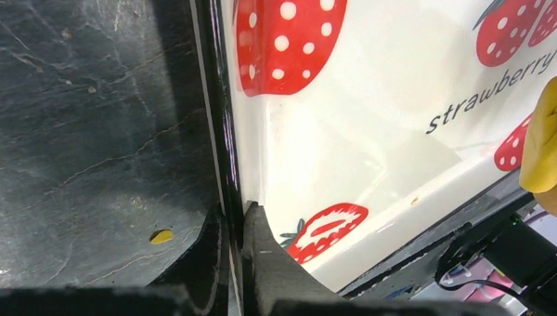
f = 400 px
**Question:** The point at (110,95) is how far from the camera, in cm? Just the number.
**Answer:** 9.5

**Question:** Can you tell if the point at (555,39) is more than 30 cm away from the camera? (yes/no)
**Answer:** no

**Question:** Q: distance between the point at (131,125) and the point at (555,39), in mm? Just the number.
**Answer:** 246

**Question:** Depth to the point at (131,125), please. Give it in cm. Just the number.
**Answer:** 10.4

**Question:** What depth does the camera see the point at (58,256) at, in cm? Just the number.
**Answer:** 11.7

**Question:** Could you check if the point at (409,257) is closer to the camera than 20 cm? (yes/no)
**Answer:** no

